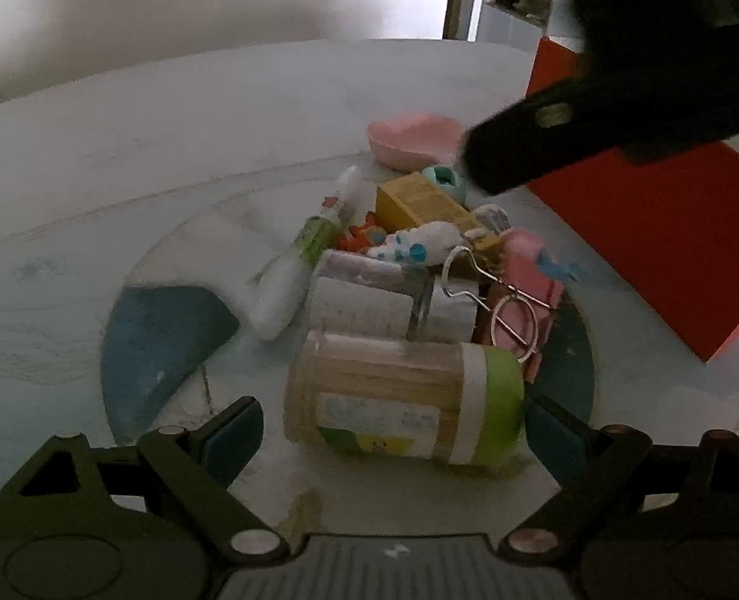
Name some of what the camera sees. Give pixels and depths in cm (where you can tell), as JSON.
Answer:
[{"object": "round glass turntable", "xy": [160, 349]}, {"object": "toothpick jar", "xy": [400, 399], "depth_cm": 14.8}]

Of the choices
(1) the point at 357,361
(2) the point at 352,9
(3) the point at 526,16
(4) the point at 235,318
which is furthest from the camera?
(3) the point at 526,16

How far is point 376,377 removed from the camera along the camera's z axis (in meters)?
0.150

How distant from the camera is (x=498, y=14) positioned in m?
2.412

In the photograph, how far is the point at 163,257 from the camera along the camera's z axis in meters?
0.236

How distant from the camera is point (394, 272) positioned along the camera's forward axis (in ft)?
0.624

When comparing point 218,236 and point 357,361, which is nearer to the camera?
point 357,361

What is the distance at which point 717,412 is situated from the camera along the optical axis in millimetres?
194

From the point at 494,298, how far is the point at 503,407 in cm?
5.9

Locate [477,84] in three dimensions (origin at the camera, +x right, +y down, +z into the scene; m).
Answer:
(0.114, -0.231, 0.459)

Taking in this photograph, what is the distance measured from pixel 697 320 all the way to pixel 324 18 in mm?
1139

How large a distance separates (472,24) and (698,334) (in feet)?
9.910

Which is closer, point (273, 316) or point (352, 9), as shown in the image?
point (273, 316)

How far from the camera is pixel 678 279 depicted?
219 mm

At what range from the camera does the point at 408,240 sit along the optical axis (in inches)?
7.73

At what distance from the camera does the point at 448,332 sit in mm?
182

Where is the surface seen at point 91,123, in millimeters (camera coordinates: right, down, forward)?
(-258, -160, 359)

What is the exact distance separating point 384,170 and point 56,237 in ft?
0.719
